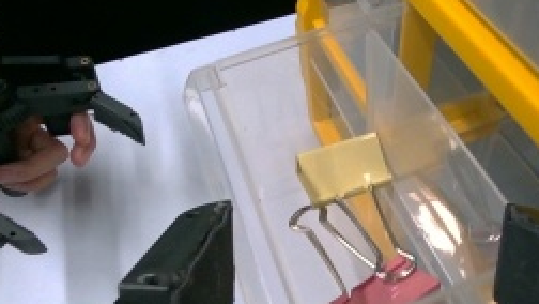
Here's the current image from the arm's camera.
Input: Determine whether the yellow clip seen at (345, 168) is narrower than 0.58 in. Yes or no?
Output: No
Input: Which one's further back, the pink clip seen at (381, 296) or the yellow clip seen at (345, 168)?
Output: yellow clip
